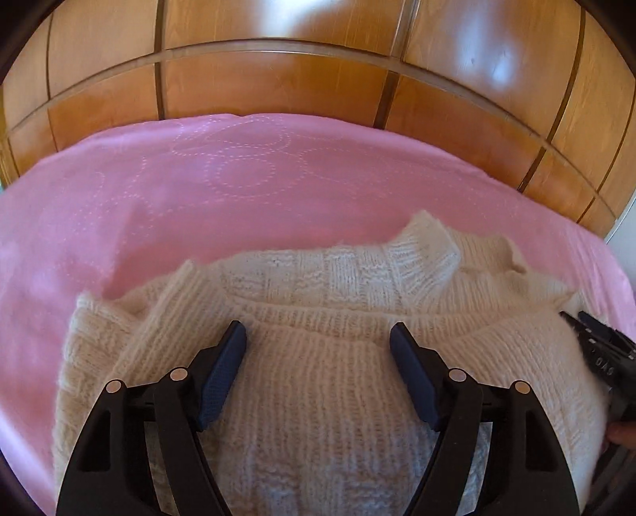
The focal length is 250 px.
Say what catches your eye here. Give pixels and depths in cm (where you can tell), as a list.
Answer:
- cream knitted sweater (326,285): 14.8 cm
- glossy wooden panelled headboard (302,75): 28.6 cm
- pink bedspread (222,182): 21.3 cm
- white wall strip (624,222)

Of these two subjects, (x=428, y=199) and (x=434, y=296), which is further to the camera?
(x=428, y=199)

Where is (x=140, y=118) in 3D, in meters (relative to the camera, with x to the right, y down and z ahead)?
(-0.327, -0.266, 0.293)

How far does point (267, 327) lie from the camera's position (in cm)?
12.4

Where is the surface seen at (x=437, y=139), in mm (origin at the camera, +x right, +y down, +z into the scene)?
(210, -226, 361)

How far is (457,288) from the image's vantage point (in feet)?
0.498

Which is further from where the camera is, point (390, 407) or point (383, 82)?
point (383, 82)

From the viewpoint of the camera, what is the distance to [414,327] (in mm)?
130

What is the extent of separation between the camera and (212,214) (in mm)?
187

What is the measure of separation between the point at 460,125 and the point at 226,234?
16.74 inches

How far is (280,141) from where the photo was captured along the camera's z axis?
27.7 cm

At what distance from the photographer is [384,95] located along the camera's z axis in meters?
0.308

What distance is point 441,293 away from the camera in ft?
0.482

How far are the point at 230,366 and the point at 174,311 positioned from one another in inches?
1.51

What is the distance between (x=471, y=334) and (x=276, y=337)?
4.64 inches

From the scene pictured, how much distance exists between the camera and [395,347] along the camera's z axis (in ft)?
0.364

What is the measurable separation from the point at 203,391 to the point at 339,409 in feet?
0.199

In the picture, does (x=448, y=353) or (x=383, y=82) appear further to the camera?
(x=383, y=82)
